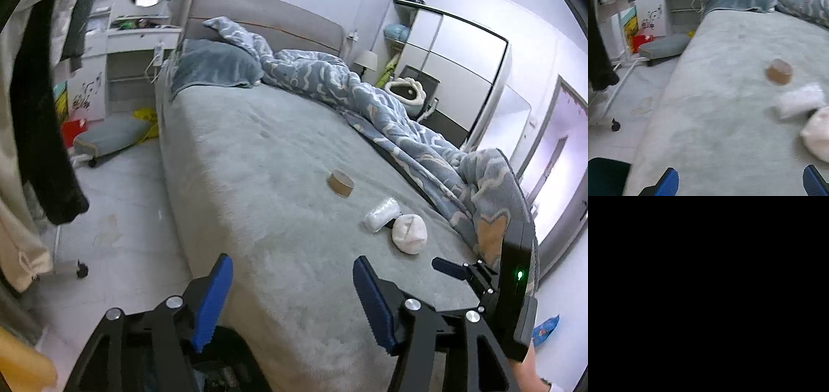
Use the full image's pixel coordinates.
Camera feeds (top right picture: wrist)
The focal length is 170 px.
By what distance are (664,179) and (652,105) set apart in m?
0.884

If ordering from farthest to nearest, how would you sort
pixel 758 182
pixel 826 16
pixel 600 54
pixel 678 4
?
pixel 678 4, pixel 826 16, pixel 600 54, pixel 758 182

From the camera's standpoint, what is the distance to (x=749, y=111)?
0.748 feet

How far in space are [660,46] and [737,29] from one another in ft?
3.027

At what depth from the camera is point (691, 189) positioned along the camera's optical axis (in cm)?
14.8

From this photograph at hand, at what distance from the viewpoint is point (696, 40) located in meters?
0.492

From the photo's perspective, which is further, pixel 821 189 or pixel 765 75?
pixel 765 75

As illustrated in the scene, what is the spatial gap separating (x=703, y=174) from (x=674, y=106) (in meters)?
0.120

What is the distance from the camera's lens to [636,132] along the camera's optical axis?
785 millimetres

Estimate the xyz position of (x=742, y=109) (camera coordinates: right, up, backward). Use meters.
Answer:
(0.045, -0.015, -0.232)

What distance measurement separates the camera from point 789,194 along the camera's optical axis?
0.132 meters

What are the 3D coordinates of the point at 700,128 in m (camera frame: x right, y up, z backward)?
(-0.011, -0.037, -0.210)

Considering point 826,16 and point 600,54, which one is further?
point 826,16

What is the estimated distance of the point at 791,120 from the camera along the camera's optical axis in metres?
0.210

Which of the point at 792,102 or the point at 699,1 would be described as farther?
the point at 699,1

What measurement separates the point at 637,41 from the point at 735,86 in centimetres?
149.1

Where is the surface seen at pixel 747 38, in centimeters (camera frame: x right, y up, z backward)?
(10.2, 16.7, -46.2)

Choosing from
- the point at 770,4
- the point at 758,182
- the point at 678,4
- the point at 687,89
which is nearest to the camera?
the point at 758,182

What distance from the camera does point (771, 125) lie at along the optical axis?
0.673ft

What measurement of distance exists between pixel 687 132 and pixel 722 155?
0.179 ft

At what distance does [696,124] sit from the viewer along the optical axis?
0.709 feet

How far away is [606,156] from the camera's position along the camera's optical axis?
0.679 m

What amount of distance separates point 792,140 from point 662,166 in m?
0.152
